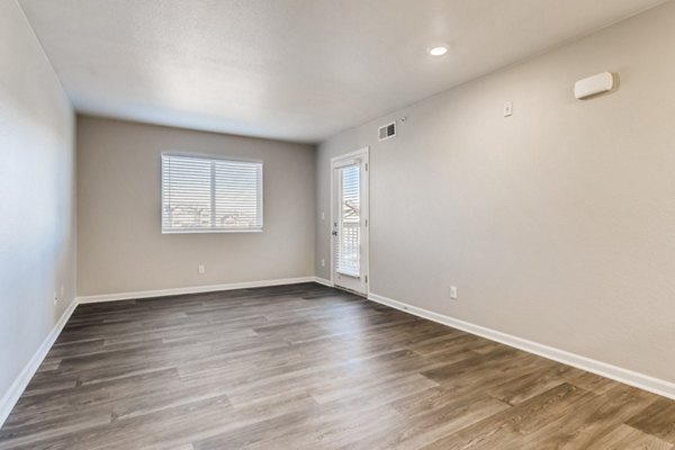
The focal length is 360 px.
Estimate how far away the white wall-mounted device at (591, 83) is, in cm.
259.8
